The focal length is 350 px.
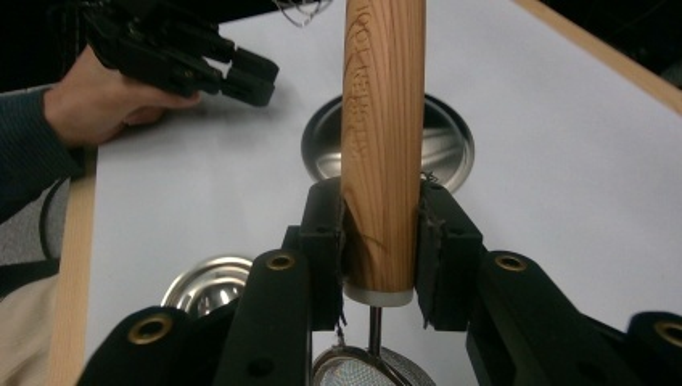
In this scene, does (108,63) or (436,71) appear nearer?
(108,63)

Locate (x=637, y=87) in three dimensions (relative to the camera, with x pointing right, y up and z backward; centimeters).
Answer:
(28.5, 10.1, -33.3)

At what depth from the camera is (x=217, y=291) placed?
0.22 m

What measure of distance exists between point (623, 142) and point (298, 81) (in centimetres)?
30.2

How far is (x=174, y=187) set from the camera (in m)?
0.29

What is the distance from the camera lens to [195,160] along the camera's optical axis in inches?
12.10

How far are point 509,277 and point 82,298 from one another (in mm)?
275

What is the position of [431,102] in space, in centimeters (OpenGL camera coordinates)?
(8.5, 8.4, -32.4)

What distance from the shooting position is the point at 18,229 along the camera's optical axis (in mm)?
1121

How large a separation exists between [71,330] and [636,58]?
180.0 cm

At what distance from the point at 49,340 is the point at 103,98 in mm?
179

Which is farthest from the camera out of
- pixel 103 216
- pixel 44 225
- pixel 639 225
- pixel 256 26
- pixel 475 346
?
pixel 44 225

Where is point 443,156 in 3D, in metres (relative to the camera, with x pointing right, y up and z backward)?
(0.084, 0.029, -0.286)

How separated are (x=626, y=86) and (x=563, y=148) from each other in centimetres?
11.7

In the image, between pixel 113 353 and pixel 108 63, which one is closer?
pixel 113 353

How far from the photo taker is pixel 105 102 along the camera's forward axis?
10.97 inches

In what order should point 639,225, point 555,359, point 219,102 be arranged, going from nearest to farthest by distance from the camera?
point 555,359
point 639,225
point 219,102

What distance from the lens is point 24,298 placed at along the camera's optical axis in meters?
0.26

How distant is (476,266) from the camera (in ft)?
0.24

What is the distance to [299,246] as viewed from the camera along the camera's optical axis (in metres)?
0.08

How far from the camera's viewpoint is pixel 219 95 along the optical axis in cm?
35.8

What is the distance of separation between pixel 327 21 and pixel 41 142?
0.32 metres
